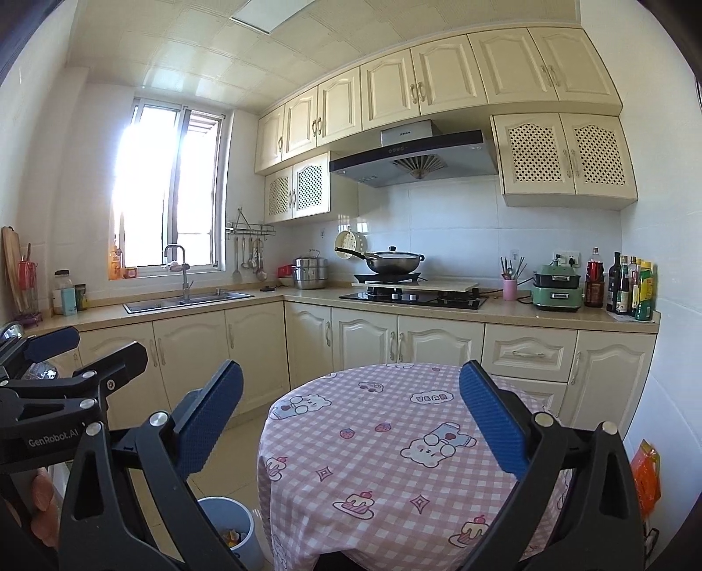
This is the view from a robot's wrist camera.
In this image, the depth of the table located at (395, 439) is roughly 40.4 centimeters.
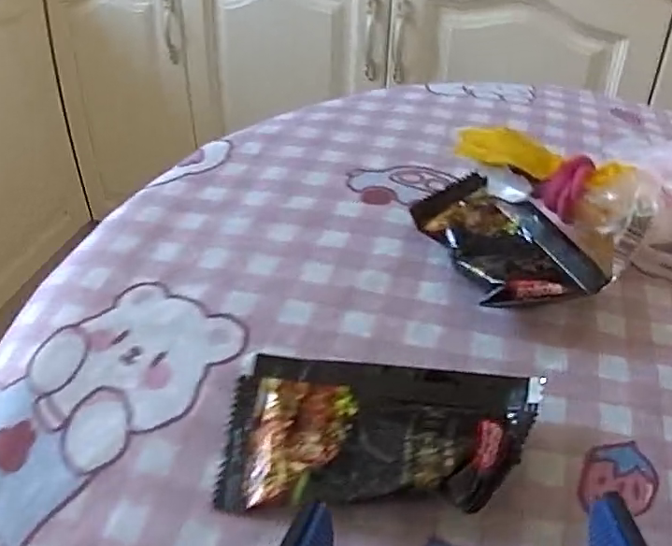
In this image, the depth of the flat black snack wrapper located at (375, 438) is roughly 16.2 centimeters.
